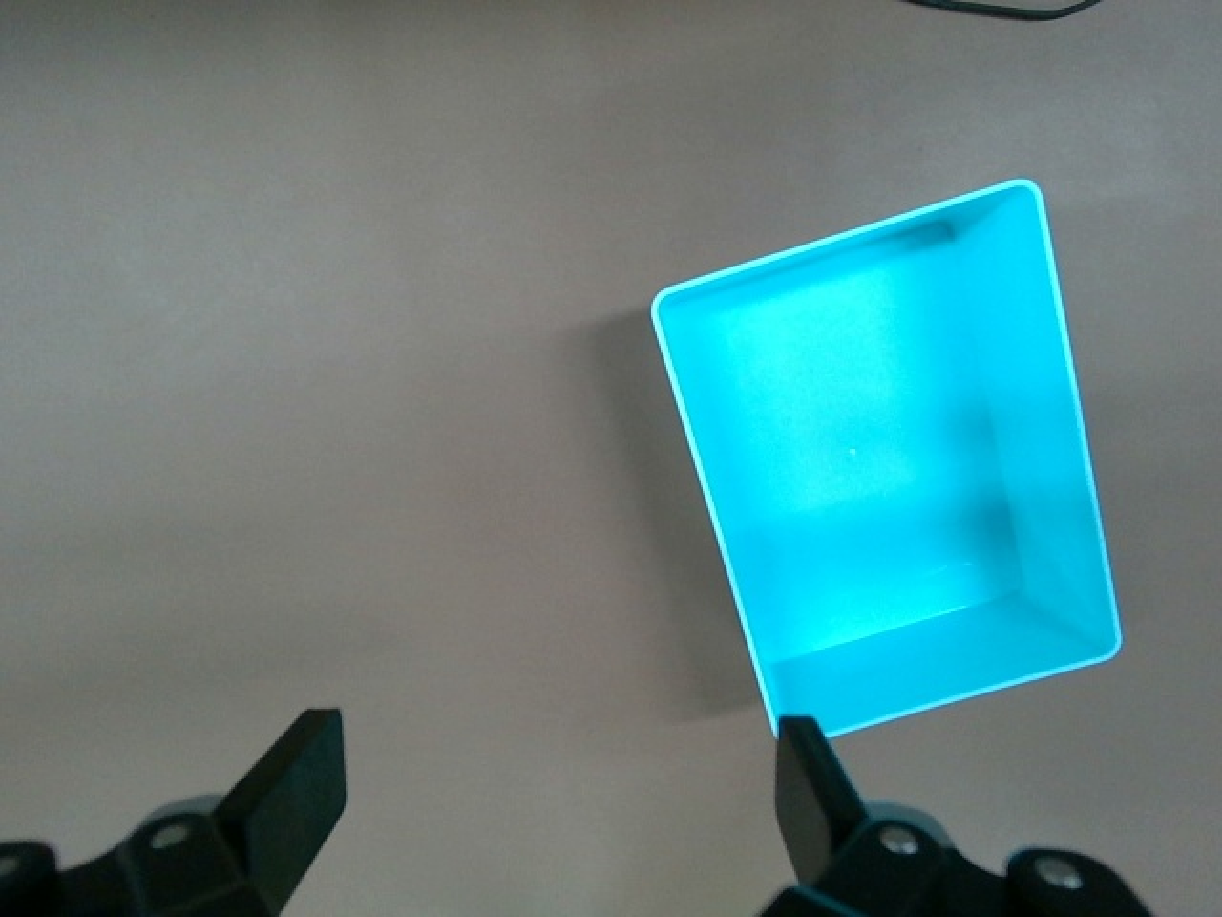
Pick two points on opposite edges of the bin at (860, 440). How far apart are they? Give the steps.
Actual span ≈ 25.6 cm
Opposite edges: (712, 520), (1081, 414)
Span in the image = √((1081 − 712)² + (520 − 414)²) = 384 px
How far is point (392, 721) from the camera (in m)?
0.609
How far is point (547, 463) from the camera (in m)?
0.567
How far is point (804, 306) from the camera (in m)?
0.543
